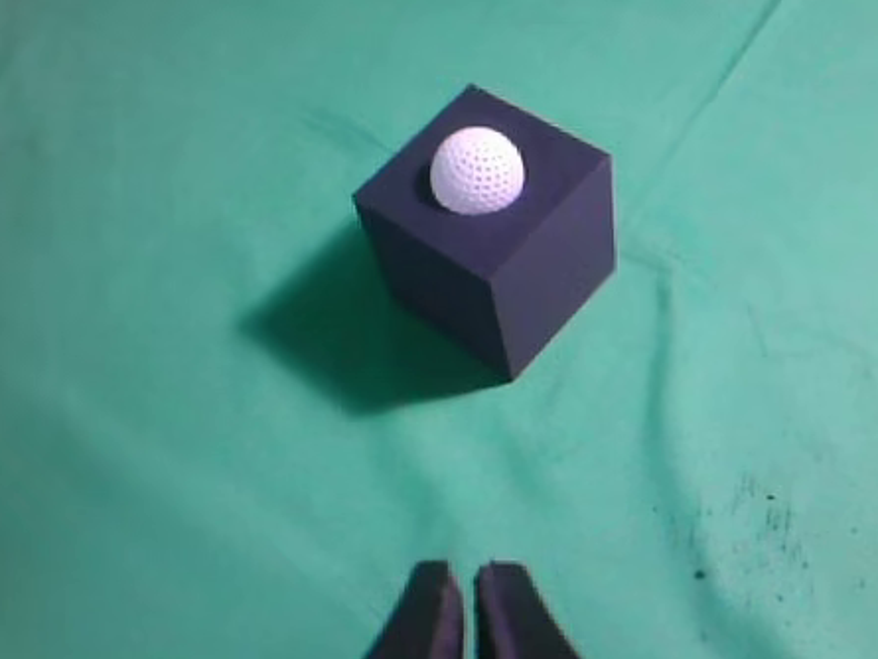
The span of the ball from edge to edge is 0.039 m.
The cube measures 0.113 m across.
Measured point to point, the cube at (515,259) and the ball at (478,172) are 0.041 m apart.
